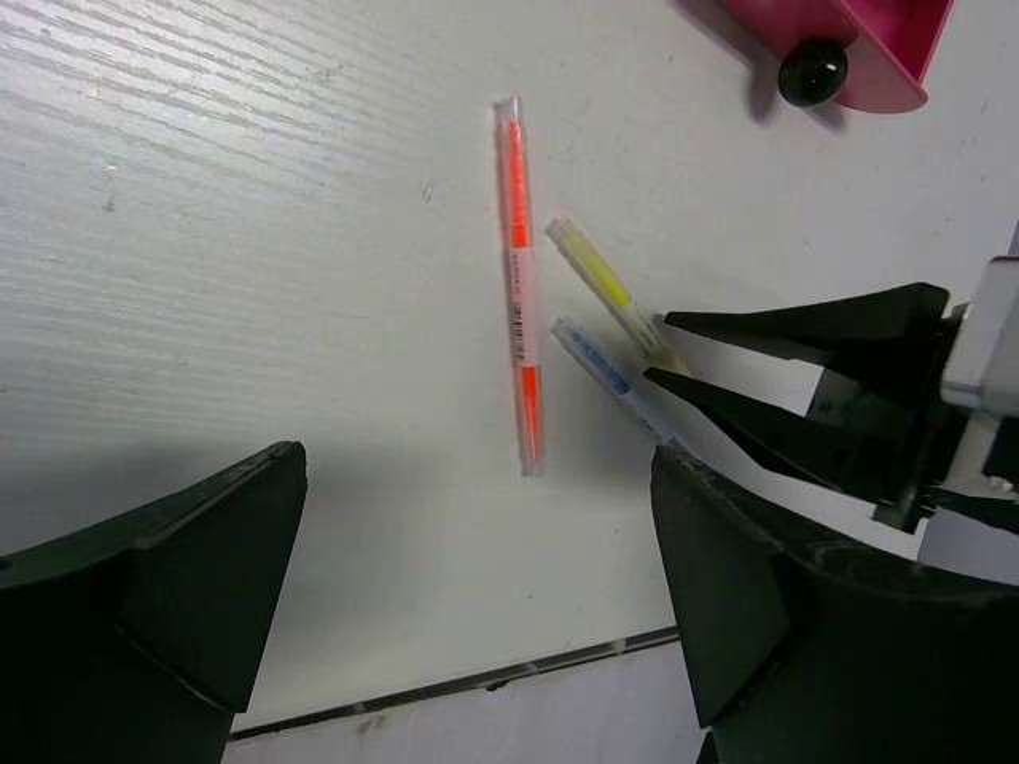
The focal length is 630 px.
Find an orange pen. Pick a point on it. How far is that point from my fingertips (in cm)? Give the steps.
Where the fingertips would meet: at (474, 458), depth ≈ 14.9 cm
Orange pen: at (526, 319), depth ≈ 25.5 cm
Forward = object depth - fingertip depth = 25.5 - 14.9 = 10.6 cm
Right of the fingertips ≈ 1.7 cm
Down from the fingertips ≈ -4.5 cm
Total distance = √(forward² + right² + down²) = √(10.6² + 1.7² + (-4.5)²) = 11.6 cm
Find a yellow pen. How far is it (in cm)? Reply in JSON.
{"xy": [578, 250], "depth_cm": 26.5}
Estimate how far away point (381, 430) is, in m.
0.229
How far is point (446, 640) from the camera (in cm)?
27.2
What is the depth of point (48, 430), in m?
0.167
